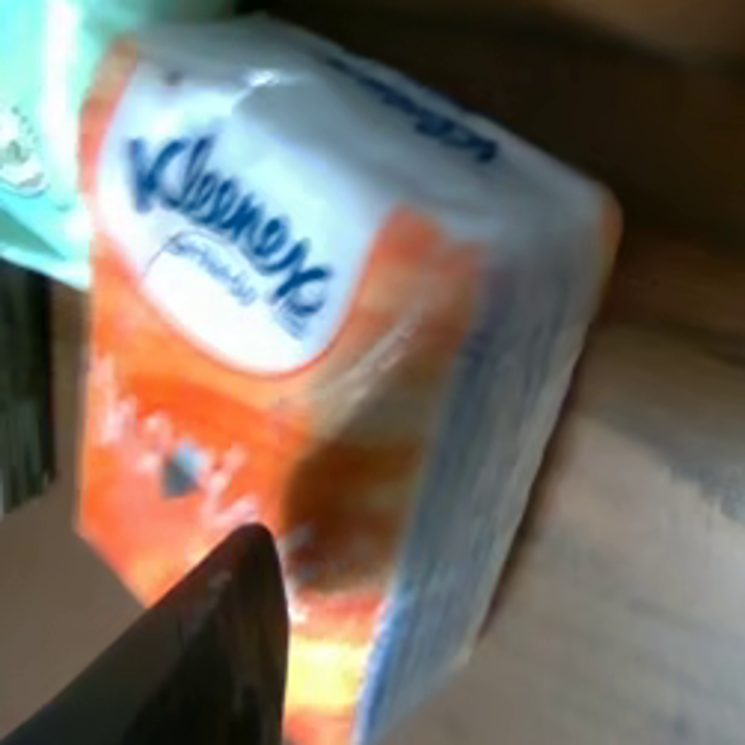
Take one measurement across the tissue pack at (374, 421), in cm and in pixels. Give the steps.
Actual size ≈ 5.2 cm
Edge pixels: (90, 320), (531, 478)
Size in pixels = √((531 - 90)² + (478 - 320)²) = 468 px
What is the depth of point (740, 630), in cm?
10.5
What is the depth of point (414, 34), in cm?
10.9
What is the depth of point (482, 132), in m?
0.10
